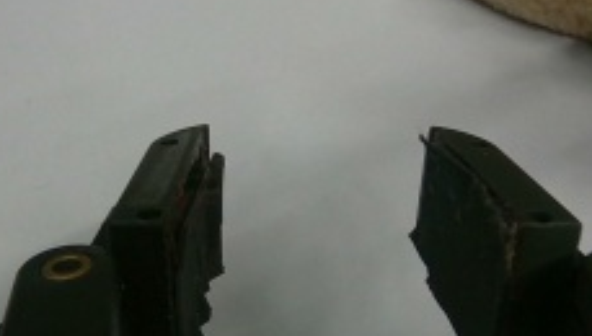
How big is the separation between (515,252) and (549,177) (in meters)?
0.10

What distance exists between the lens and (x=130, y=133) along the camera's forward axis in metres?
0.16

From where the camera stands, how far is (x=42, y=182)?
0.15 m

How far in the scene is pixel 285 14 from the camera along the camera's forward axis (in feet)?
0.64

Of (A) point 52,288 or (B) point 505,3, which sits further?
(B) point 505,3

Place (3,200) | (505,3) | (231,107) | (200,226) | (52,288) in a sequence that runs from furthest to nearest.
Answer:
1. (505,3)
2. (231,107)
3. (3,200)
4. (200,226)
5. (52,288)

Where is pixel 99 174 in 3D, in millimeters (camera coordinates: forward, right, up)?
(155, -55, -2)

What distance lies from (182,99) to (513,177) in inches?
4.36

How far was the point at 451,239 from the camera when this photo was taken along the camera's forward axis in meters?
0.09

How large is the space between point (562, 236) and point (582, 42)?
0.15 meters

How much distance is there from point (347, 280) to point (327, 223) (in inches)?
0.65

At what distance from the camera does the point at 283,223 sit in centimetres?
15.2

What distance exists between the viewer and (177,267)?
78 millimetres

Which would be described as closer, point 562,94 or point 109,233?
point 109,233

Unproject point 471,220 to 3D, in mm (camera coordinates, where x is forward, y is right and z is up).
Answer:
(87, 26, -8)

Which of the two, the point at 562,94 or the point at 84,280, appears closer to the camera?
the point at 84,280

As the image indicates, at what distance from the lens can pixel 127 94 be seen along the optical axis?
0.558ft

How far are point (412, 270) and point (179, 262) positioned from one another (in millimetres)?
85

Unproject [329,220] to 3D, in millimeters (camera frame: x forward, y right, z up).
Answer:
(154, 9, -14)

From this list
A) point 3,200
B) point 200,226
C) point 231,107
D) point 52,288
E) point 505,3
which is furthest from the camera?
point 505,3

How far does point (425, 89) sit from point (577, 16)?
58 mm

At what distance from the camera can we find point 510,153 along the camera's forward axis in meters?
0.17

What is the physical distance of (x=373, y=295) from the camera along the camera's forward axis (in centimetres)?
14.4
